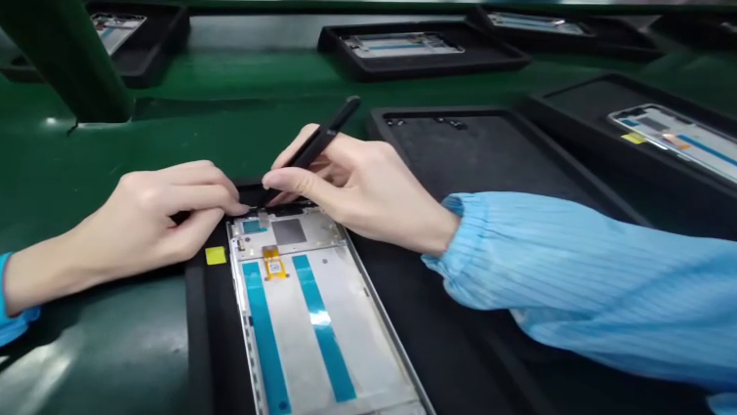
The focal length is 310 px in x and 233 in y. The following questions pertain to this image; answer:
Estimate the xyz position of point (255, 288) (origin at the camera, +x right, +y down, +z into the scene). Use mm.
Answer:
(-64, 61, 178)

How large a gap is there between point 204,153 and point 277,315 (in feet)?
0.548

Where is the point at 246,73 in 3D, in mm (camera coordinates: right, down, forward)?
(-139, -214, 318)

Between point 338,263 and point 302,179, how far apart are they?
74 millimetres

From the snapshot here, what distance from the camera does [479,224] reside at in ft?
0.614

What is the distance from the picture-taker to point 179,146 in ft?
0.730

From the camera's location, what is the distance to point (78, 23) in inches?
5.15

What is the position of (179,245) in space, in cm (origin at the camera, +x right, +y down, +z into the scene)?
(-9.4, 2.8, 14.3)

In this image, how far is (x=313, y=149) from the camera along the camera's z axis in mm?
162

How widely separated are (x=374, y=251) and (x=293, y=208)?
0.061 metres

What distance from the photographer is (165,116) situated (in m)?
0.230

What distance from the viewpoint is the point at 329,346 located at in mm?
177

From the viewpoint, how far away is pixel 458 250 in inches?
7.19

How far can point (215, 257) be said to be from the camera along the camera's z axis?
0.582ft

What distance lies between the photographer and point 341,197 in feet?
0.555

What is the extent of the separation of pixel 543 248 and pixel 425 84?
28.4cm

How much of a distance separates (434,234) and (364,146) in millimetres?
69
